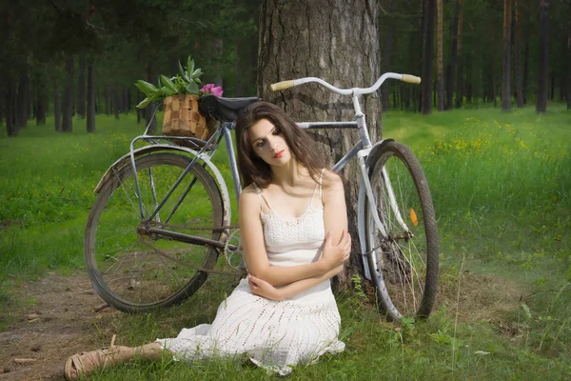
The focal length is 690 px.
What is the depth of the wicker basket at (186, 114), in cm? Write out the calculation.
Endpoints: (162, 126), (211, 126)
Physical size ≈ 28.6 cm
Apparent size = 211 - 162 = 49 px
Depth = focal length × physical size / apparent size = 690 × 28.6 / 49 = 402.7 cm
